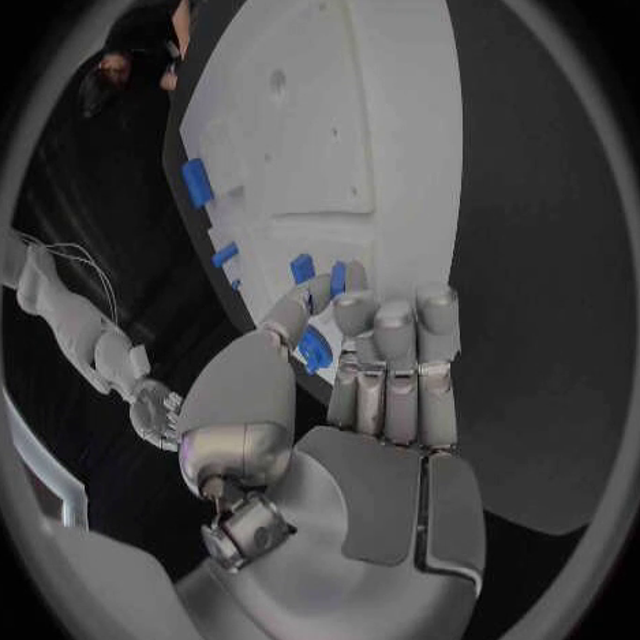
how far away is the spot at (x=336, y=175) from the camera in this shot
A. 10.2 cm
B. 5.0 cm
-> A
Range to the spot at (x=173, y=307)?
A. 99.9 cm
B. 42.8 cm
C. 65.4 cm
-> A
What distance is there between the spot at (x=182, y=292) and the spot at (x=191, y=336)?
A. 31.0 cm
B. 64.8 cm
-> A
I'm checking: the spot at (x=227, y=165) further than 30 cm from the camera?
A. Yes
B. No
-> B
